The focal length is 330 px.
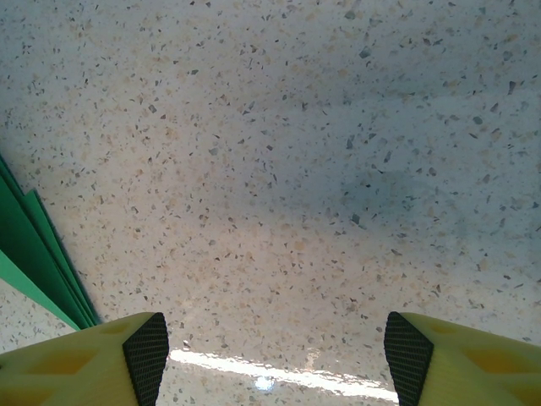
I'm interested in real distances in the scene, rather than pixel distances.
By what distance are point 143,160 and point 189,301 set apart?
0.075 metres

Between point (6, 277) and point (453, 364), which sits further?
point (6, 277)

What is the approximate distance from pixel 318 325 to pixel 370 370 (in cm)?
2.8

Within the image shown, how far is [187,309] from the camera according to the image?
0.165m

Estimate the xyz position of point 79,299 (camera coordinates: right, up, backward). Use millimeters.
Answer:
(-107, -51, -181)

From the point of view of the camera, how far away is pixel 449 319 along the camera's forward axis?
0.429 feet

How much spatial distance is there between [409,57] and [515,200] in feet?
0.223

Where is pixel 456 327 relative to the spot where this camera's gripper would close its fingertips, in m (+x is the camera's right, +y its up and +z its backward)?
(0.042, 0.006, 0.016)

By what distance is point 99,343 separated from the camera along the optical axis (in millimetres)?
70

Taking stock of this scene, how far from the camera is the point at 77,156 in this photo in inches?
7.06

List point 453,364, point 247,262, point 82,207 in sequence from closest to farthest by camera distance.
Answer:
point 453,364
point 247,262
point 82,207

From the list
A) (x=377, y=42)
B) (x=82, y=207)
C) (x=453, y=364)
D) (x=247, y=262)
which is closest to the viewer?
(x=453, y=364)

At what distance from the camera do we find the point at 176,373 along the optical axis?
16.9cm

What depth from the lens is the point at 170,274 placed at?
0.166m

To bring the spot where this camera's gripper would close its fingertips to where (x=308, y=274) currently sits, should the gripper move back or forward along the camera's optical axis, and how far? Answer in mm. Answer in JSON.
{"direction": "forward", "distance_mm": 53}

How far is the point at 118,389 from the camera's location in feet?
0.218

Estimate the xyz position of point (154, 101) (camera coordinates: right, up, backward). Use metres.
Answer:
(-0.058, 0.052, -0.164)

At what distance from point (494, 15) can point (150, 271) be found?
18.5 cm

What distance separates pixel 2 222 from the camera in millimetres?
195

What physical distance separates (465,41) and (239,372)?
0.562 feet

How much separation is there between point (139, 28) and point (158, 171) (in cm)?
7.2

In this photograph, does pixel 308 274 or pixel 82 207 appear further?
pixel 82 207

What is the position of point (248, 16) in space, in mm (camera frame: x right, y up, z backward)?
(-11, 86, -148)

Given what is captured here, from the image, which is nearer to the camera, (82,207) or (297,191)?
(297,191)

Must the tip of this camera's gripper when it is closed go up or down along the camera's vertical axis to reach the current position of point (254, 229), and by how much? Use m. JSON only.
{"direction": "up", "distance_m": 0.024}

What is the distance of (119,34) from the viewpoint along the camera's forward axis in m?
0.168

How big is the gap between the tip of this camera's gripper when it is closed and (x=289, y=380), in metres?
0.074
